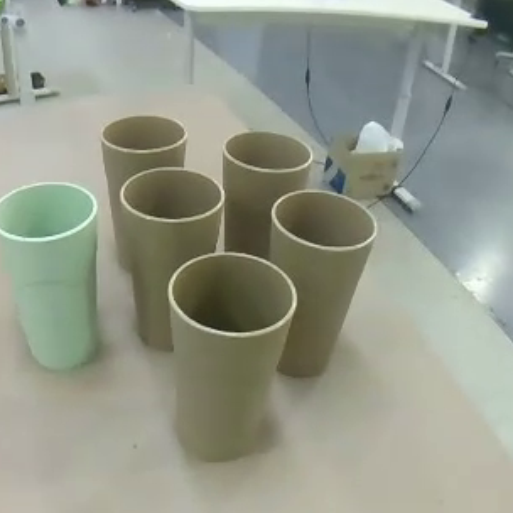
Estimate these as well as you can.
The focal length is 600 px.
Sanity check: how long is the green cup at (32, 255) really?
17.0 cm.
